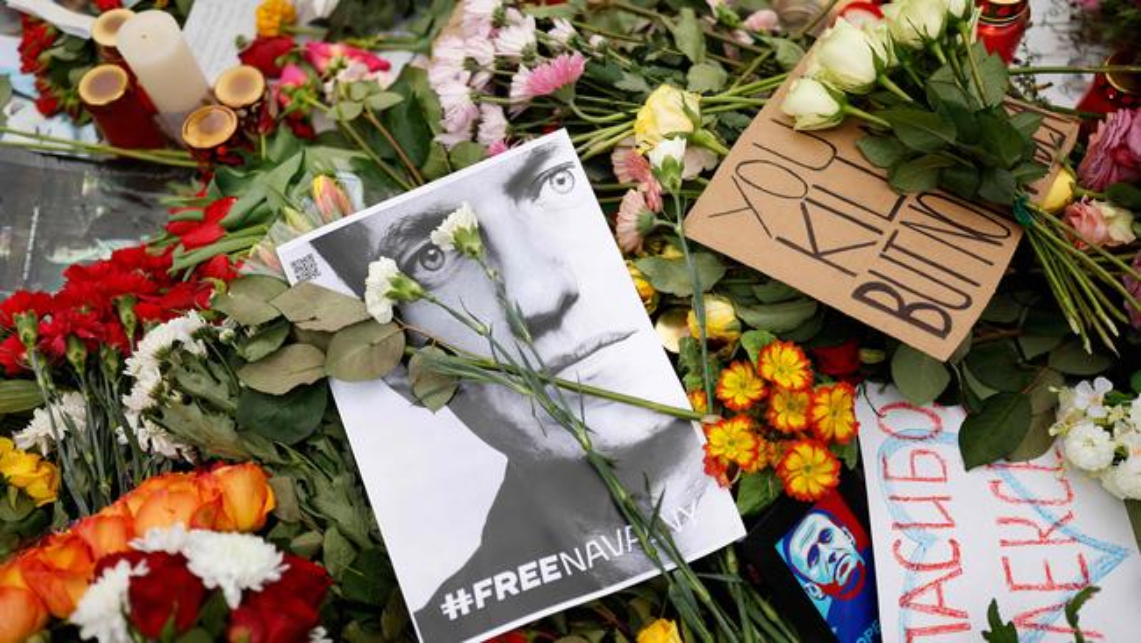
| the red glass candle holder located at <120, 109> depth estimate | 96.5 centimetres. |
